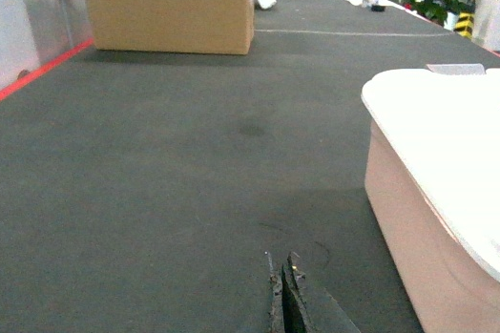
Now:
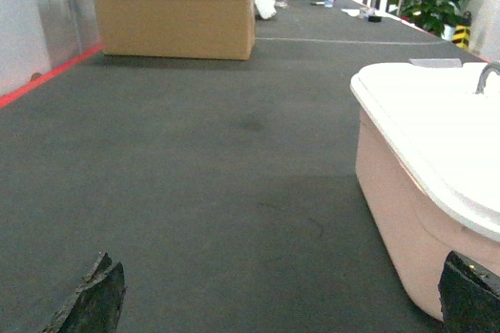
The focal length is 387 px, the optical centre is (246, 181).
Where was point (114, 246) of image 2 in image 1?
[99, 277]
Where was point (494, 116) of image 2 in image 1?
out of view
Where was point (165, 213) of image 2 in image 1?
[157, 235]
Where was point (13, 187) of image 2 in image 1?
out of view
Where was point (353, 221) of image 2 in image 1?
[363, 245]
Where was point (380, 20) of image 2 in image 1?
[383, 9]
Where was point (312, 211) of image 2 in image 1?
[318, 232]
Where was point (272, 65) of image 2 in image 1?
[272, 60]
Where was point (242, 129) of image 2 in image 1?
[241, 134]
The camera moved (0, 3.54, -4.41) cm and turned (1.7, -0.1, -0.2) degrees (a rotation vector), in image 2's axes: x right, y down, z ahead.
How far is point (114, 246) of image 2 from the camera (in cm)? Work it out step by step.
Match in image 1: (99, 277)
Lens distortion: small
With the camera's turn undone = (99, 277) rotated by (-1.7, 0.1, 0.2) degrees = (98, 289)
Parallax in y = 289 - 246 = 43 px
Pixels from centre = 289 - 181 = 108 px
Depth = (focal length × move down - pixels from centre × move ahead) / parallax = (387 × 3.54 - 108 × (-4.41)) / 43 = (1369.98 - (-476.28)) / 43 = 1846.26 / 43 = 42.9 cm
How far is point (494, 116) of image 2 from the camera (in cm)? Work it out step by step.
Match in image 1: out of view, so can't triangulate
Estimated depth ≈ 35.0 cm
